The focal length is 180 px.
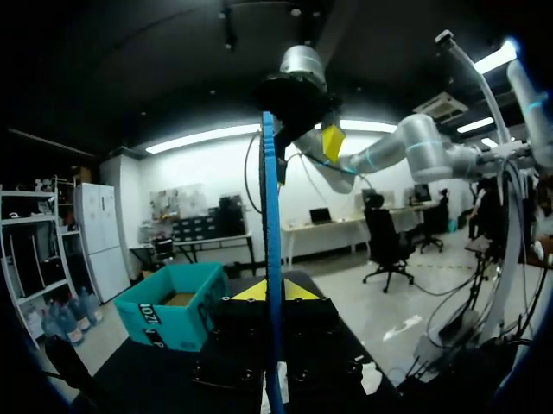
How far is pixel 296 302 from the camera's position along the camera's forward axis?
79 mm

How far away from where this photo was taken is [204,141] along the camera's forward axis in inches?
123.09

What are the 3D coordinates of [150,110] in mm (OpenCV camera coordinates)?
(-2298, -1840, 2350)

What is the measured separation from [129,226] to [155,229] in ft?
1.834

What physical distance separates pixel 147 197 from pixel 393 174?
17.096ft

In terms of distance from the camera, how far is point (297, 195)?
3.132 m

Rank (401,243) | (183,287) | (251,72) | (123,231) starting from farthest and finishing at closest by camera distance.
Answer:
(123,231), (251,72), (401,243), (183,287)

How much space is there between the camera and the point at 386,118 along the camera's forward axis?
2965 millimetres

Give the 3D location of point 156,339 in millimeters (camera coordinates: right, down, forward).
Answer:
(-341, 363, 336)

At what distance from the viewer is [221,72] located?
2037 mm

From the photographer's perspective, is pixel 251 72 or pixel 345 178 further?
pixel 251 72

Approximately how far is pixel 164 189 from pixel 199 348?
3465mm

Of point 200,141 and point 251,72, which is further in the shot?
point 200,141

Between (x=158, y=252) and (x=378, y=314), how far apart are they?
2973mm

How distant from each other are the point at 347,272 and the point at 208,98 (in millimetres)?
3721

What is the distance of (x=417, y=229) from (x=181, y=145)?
4850 millimetres

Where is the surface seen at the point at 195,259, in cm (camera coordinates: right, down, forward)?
(-143.2, 83.8, 291.9)

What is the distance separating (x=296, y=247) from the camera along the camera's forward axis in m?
3.257

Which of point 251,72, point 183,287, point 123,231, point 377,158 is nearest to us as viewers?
point 377,158

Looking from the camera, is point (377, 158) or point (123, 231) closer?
point (377, 158)

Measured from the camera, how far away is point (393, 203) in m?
3.285

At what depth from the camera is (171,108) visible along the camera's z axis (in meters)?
2.544

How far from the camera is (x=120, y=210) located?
2.423m
